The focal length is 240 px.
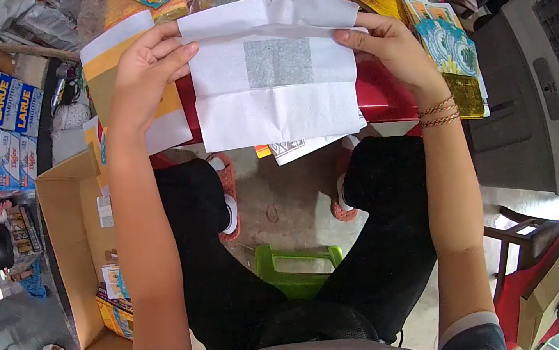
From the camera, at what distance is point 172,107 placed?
26.7cm

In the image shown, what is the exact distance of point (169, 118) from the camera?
272mm

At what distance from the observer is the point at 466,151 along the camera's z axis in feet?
0.727

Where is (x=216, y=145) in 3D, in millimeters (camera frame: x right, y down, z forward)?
(-73, -35, 275)

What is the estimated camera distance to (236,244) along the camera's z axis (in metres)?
0.751

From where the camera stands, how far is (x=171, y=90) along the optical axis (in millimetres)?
259

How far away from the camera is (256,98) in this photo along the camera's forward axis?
254mm

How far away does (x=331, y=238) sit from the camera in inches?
30.40

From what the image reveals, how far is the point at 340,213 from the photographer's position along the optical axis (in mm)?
751

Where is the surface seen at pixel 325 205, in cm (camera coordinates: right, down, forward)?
(14.8, 9.8, 76.3)

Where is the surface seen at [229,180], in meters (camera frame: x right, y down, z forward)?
(-0.153, 0.015, 0.735)

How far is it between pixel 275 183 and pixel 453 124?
60.3cm

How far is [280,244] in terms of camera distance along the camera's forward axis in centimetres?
76.4

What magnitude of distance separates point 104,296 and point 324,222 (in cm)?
89.6
